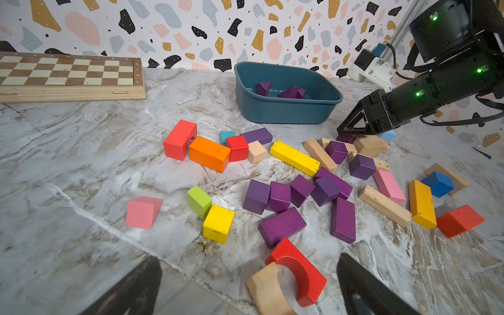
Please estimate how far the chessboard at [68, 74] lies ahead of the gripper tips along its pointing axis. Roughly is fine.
28 cm

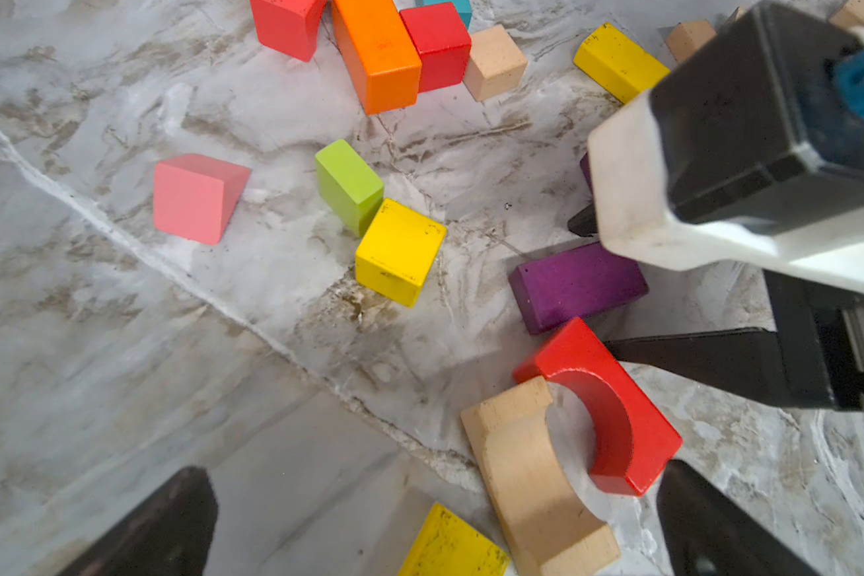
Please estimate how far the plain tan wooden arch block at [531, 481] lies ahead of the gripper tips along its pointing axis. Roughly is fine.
5 cm

